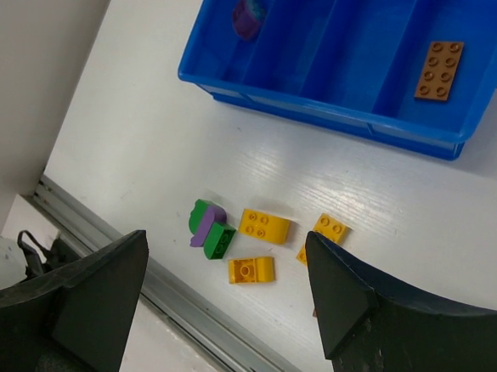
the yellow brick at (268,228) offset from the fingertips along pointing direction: 5.8 in
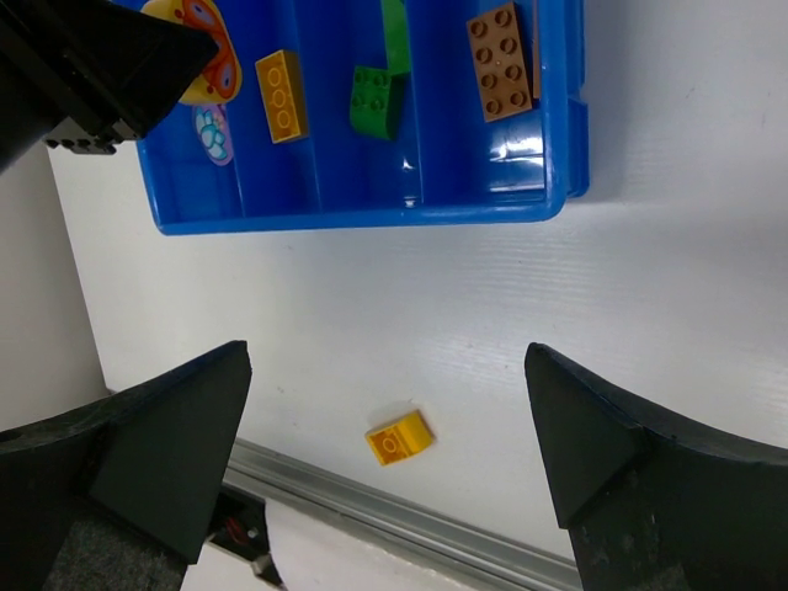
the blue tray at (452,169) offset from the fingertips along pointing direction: 7.3 in
